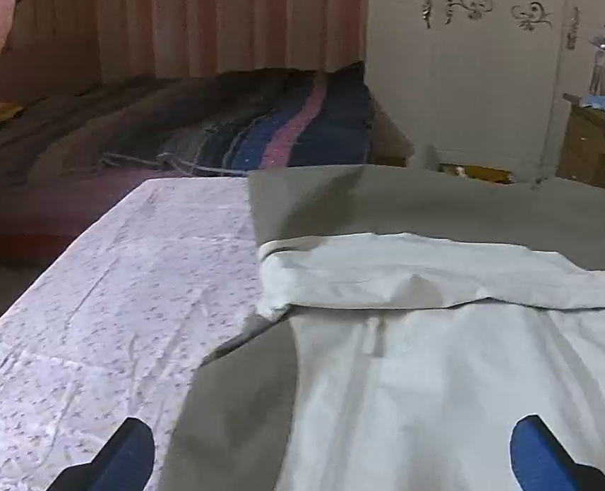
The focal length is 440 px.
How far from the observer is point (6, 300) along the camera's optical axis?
157.1 centimetres

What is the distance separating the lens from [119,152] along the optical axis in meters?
1.502

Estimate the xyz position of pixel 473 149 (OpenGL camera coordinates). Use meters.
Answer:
(1.100, 0.655, -2.665)

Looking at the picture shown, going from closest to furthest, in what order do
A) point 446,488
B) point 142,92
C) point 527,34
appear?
point 446,488 → point 527,34 → point 142,92

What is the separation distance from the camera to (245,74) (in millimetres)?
3081

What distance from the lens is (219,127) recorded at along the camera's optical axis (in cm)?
162.7

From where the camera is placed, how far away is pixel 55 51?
283.4 cm

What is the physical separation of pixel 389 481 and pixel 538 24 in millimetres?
2847

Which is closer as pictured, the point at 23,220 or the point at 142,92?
the point at 23,220

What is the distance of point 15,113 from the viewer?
228.3 centimetres

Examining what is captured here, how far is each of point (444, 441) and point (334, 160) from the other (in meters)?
1.214

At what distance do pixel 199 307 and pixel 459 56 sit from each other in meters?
2.621

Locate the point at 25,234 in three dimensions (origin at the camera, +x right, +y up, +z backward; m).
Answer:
(-1.219, 0.086, -1.646)

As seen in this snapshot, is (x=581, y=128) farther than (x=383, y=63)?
No

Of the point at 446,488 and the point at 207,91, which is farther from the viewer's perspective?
the point at 207,91

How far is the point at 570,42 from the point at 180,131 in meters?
2.348

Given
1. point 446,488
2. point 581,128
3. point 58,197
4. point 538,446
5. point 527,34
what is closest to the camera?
point 538,446

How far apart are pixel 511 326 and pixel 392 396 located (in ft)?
0.356

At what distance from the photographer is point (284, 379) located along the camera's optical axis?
0.266 m

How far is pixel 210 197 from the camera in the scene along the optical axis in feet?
1.812

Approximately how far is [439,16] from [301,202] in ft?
8.192

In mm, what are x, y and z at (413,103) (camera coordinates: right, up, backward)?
(689, 922, -2630)

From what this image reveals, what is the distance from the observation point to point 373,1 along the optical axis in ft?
7.795
